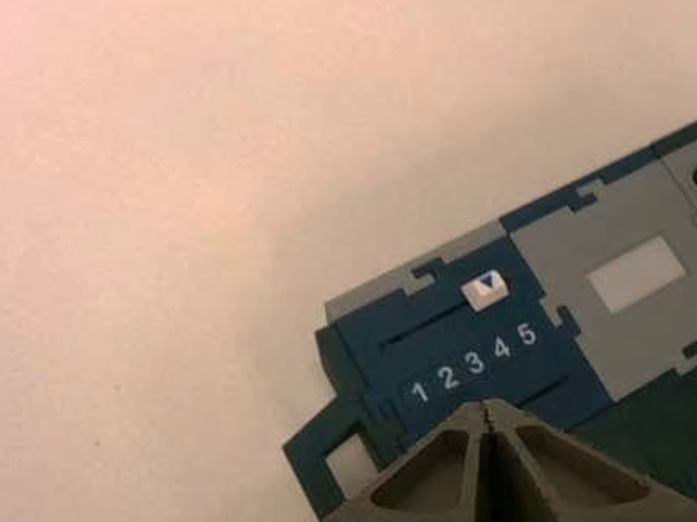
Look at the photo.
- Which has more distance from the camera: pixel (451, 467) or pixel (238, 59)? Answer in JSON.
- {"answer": "pixel (238, 59)"}
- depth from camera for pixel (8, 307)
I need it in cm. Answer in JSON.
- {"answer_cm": 42.7}
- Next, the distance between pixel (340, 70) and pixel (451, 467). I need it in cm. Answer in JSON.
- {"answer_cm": 41.6}
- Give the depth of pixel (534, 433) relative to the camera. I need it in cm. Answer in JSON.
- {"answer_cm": 11.1}
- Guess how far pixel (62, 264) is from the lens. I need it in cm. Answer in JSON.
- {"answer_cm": 43.6}
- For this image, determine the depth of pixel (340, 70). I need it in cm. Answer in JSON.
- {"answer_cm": 48.4}
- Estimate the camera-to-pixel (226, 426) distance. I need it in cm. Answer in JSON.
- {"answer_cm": 39.9}
